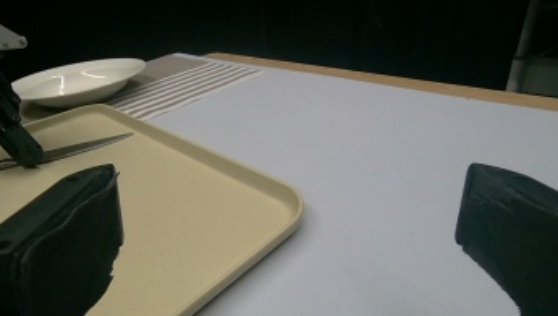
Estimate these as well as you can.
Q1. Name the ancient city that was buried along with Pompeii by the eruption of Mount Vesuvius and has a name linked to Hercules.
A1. The city was Herculaneum.

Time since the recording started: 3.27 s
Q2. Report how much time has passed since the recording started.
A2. 3.27 seconds have passed since the recording started.

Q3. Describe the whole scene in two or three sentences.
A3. A beige tray sits on a table with a pale covering, and a pointed metal utensil lies over it near a dark mechanical part on the left. Behind the tray, a white dish rests on a striped cloth. Two dark gripper fingers show in the foreground, and the background is nearly black.

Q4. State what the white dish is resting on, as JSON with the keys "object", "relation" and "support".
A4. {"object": "white dish", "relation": "on", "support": "striped cloth"}

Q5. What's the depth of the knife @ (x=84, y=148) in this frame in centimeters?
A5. roughly 36.3 centimetres

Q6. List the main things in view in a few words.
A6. tray, white dish, striped cloth, pointed metal utensil, table, gripper fingers

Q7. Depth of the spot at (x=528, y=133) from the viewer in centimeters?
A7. roughly 34.9 centimetres

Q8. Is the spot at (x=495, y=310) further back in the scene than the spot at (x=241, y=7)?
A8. no

